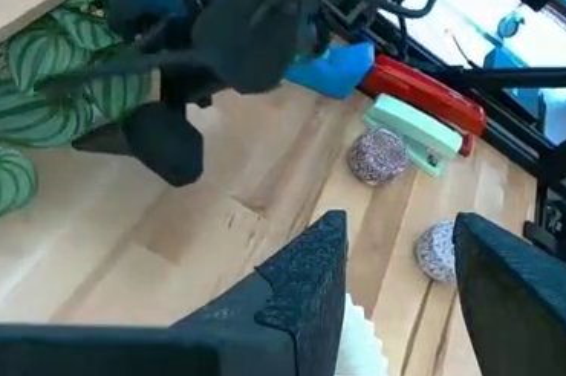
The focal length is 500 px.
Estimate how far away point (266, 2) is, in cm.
28.4
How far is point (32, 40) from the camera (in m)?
0.304
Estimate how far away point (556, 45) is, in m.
2.687
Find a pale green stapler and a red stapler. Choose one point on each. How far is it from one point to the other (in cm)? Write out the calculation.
Pale green stapler: at (433, 141), depth ≈ 58.0 cm
Red stapler: at (392, 78), depth ≈ 61.6 cm
Offset across the image ≈ 9.0 cm
Depth offset = 61.6 - 58.0 = 3.6 cm
Total distance = √(offset across the image² + depth offset²) = √(9.0² + 3.6²) = 9.7 cm
